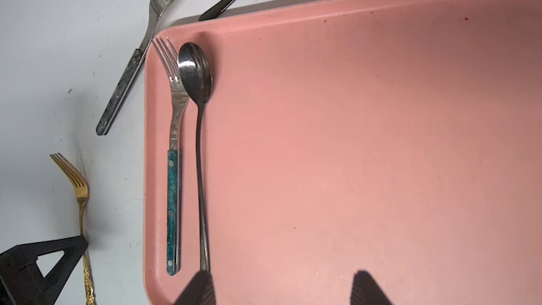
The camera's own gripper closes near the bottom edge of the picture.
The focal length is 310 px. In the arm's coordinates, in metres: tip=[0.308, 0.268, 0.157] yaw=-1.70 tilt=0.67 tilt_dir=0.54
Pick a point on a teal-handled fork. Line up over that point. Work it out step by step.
Teal-handled fork: pixel (174, 182)
Going straight down, the gripper lands at: (370, 196)
Offset right in the image: about -0.185 m
Offset up in the image: about -0.004 m
Image right, in the arm's axes = (cos(yaw), sin(yaw)) = (cos(-1.70), sin(-1.70)) = (-0.129, -0.992)
Image up, in the arm's axes = (-sin(yaw), cos(yaw)) = (0.992, -0.129)
Move = offset right * image right + offset up * image up = -0.185 * (-0.129, -0.992) + (-0.004) * (0.992, -0.129) = (0.020, 0.184) m
New position = tip + move = (0.308, 0.268) + (0.020, 0.184) = (0.328, 0.452) m
Length of the move = sqrt(0.020^2 + 0.184^2) = 0.185 m
Already lined up (within 0.02 m)? 0.185 >= 0.02, so no
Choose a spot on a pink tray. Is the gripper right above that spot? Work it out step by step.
Pink tray: pixel (458, 150)
Going straight down, the gripper lands at: (370, 196)
Offset right in the image: about 0.057 m
Offset up in the image: about 0.034 m
Image right, in the arm's axes = (cos(yaw), sin(yaw)) = (cos(-1.70), sin(-1.70)) = (-0.129, -0.992)
Image up, in the arm's axes = (-sin(yaw), cos(yaw)) = (0.992, -0.129)
Move = offset right * image right + offset up * image up = 0.057 * (-0.129, -0.992) + 0.034 * (0.992, -0.129) = (0.026, -0.061) m
New position = tip + move = (0.308, 0.268) + (0.026, -0.061) = (0.334, 0.207) m
Length of the move = sqrt(0.026^2 + (-0.061)^2) = 0.066 m
Lined up (within 0.02 m)? 0.066 >= 0.02, so no
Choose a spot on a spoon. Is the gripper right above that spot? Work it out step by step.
Spoon: pixel (195, 74)
Going straight down, the gripper lands at: (370, 196)
Offset right in the image: about -0.154 m
Offset up in the image: about 0.092 m
Image right, in the arm's axes = (cos(yaw), sin(yaw)) = (cos(-1.70), sin(-1.70)) = (-0.129, -0.992)
Image up, in the arm's axes = (-sin(yaw), cos(yaw)) = (0.992, -0.129)
Move = offset right * image right + offset up * image up = -0.154 * (-0.129, -0.992) + 0.092 * (0.992, -0.129) = (0.111, 0.141) m
New position = tip + move = (0.308, 0.268) + (0.111, 0.141) = (0.419, 0.409) m
Length of the move = sqrt(0.111^2 + 0.141^2) = 0.179 m
Lined up (within 0.02 m)? 0.179 >= 0.02, so no
